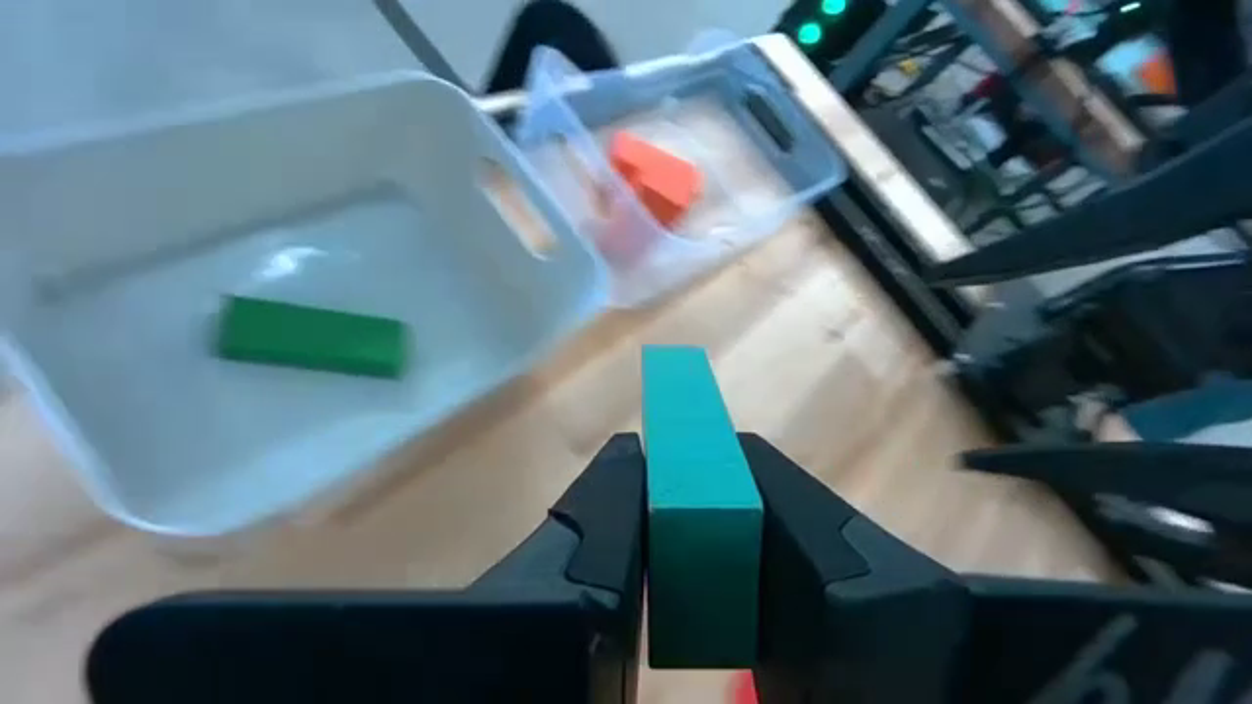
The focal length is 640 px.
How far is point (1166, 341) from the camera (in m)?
0.425
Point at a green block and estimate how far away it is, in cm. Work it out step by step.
Pixel: (697, 499)
Endpoints: (648, 509), (762, 505)
Size in the image = √((762 - 648)² + (509 - 505)²) = 114 px
True size ≈ 1.4 cm
Distance from the camera = focal length × true size / size in the image = 640 × 1.4 / 114 = 7.9 cm
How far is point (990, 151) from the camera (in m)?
2.531
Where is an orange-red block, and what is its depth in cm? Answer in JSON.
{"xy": [656, 173], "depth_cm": 40.1}
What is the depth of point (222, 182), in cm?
25.8
